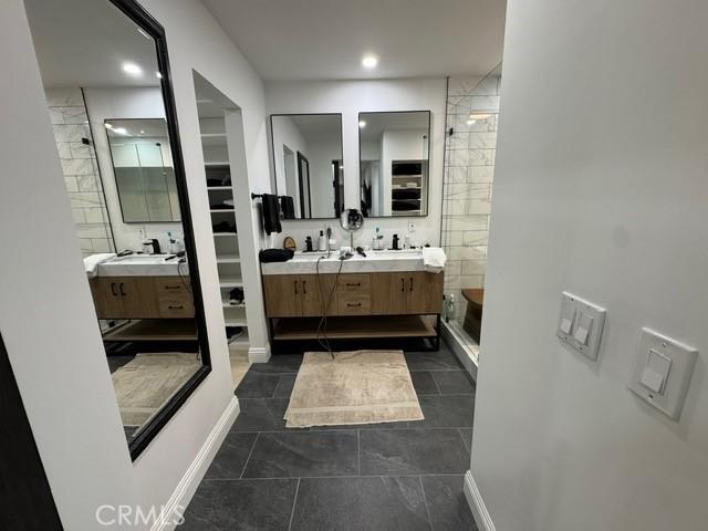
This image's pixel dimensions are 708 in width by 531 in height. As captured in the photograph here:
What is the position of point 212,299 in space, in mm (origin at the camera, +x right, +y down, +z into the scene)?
(-823, 197, 1640)

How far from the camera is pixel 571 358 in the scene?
70cm

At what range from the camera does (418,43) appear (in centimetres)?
207

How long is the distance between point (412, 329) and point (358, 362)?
0.64 metres

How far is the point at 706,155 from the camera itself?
0.40 meters

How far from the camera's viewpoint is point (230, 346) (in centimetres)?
284

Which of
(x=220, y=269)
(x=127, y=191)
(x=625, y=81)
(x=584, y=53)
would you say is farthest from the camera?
(x=220, y=269)

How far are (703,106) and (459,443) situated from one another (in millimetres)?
1832

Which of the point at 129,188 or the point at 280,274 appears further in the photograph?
the point at 280,274

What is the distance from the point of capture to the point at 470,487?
1.32 metres

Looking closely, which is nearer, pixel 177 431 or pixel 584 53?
pixel 584 53

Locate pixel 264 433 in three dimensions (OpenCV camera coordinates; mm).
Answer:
(-569, 1071, 1796)

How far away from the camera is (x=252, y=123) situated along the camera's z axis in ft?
7.73

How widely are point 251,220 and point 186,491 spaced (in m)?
1.72

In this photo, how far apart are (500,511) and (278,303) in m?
2.03

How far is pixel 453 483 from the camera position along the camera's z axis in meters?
1.44

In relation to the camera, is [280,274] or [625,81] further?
[280,274]

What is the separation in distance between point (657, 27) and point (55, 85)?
150 centimetres

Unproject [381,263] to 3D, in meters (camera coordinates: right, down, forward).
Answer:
(0.24, -0.01, 2.49)

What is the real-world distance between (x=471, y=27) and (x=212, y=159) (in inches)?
89.0

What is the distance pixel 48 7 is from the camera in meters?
0.84

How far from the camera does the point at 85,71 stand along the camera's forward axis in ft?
3.30

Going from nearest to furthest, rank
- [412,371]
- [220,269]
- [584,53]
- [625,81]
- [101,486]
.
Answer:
1. [625,81]
2. [584,53]
3. [101,486]
4. [412,371]
5. [220,269]
